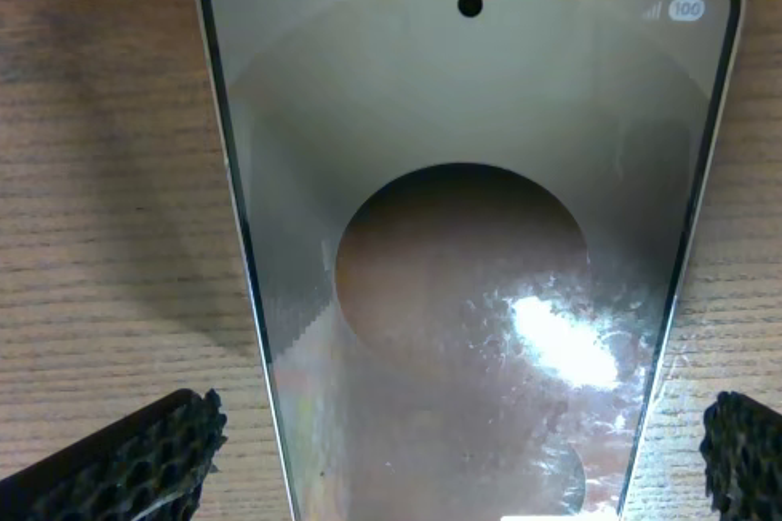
**Moving forward 27 mm along where it's aimed, does the hand stay short of the phone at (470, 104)?
[a] No
[b] Yes**
a

**Could you tell me the side and height adjustment to line the gripper up with the phone?
[a] 2 mm to the right, 55 mm up
[b] 2 mm to the right, 55 mm down**
a

